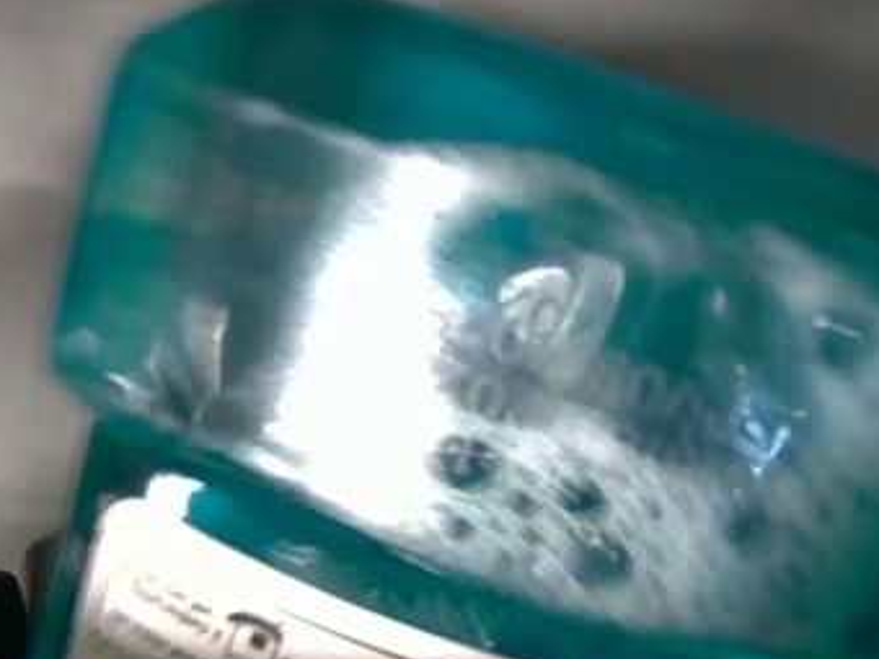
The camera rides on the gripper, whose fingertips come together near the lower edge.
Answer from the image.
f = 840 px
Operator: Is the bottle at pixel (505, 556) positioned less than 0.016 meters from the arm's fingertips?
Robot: No
